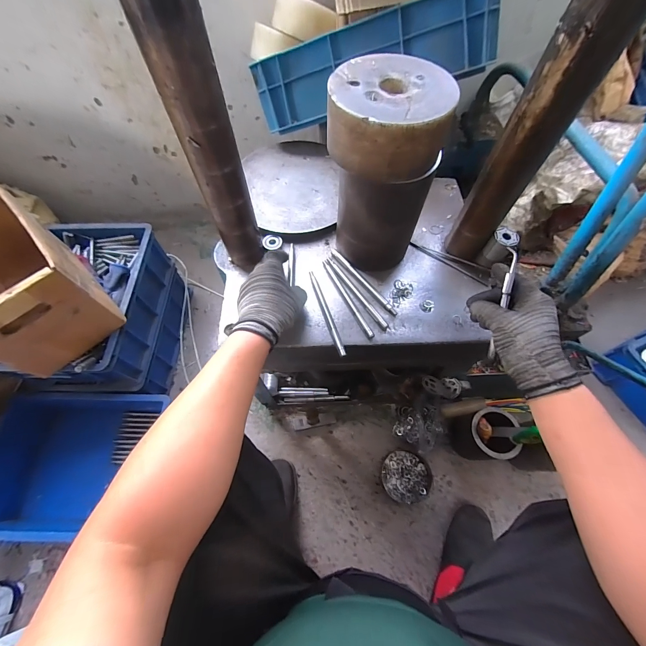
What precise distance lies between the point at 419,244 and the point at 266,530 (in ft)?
1.70

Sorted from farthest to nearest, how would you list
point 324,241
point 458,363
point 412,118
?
point 458,363 → point 324,241 → point 412,118

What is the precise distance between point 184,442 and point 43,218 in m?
1.09

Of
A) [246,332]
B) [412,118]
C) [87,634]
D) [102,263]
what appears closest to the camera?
[87,634]

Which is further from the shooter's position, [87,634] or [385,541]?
[385,541]

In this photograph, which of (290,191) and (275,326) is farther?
(290,191)

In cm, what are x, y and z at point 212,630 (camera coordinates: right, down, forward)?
(-12.2, 34.0, 33.3)

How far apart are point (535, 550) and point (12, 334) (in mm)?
836

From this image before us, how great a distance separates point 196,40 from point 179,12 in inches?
0.84

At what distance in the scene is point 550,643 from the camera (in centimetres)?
31.6

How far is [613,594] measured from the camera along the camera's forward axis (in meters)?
0.28

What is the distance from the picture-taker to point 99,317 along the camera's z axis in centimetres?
60.9

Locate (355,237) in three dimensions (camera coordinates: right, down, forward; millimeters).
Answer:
(52, -136, 479)

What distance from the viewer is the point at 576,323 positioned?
59.3cm

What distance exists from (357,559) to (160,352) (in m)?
0.72

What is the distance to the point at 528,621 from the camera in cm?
33.7

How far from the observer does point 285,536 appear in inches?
16.51

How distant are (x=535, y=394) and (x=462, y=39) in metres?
0.58

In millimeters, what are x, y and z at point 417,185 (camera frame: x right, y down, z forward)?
(125, -182, 398)

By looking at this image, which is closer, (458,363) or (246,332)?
(246,332)

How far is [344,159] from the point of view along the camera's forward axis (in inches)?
14.69

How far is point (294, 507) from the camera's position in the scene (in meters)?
0.73

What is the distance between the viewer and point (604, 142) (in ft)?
1.92
